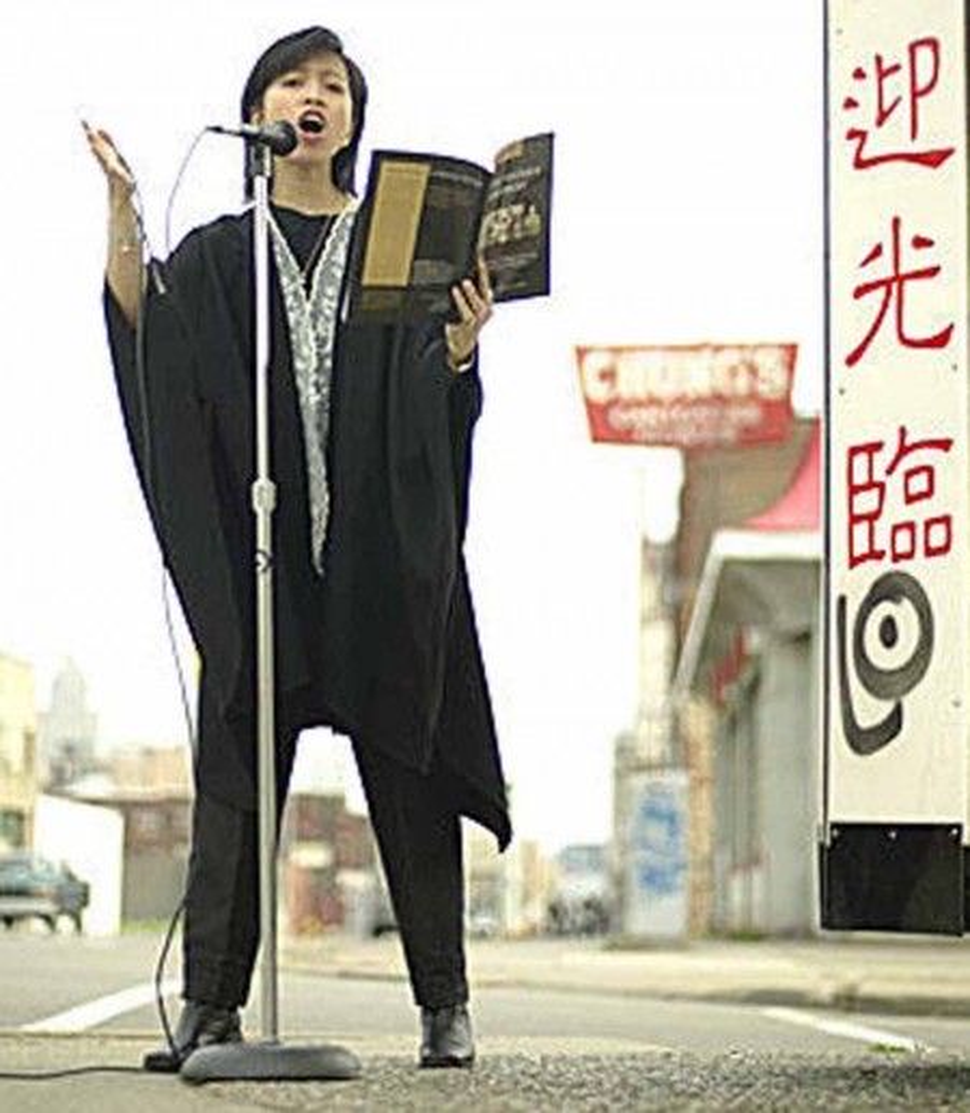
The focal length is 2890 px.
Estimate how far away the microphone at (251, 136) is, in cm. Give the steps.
Opposite edges: (205, 132), (294, 128)
Actual span across the line of sight ≈ 19.2 cm
Span in pixels = √((294 − 205)² + (132 − 128)²) = 89 px
Depth = focal length × actual span / span in pixels = 2890 × 19.2 / 89 = 623.5 cm
